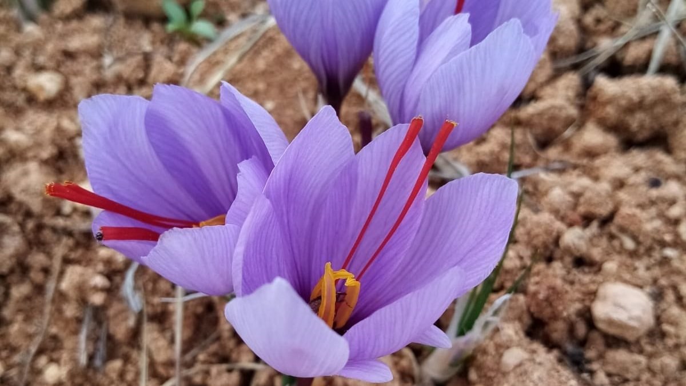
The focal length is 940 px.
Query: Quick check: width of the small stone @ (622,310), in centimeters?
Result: 1.2 cm
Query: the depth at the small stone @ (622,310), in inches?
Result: 6.7 in
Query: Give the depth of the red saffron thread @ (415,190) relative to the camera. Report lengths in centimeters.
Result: 12.9 cm
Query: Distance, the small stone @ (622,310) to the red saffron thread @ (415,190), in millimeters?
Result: 62 mm
